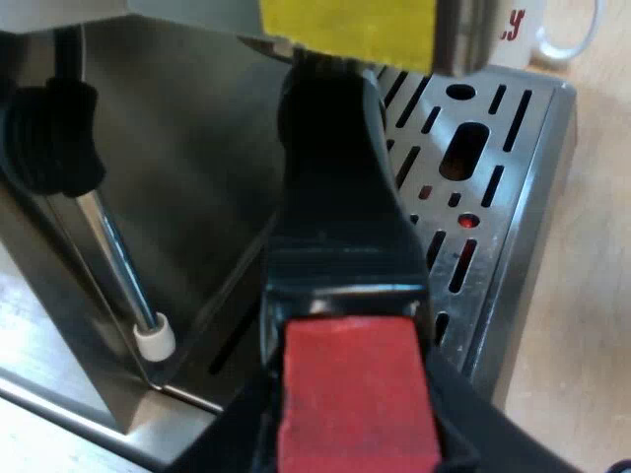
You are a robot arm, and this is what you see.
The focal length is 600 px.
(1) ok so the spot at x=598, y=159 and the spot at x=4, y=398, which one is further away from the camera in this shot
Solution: The spot at x=598, y=159
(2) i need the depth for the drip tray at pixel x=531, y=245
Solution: Roughly 29.7 centimeters
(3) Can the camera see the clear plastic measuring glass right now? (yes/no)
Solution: No
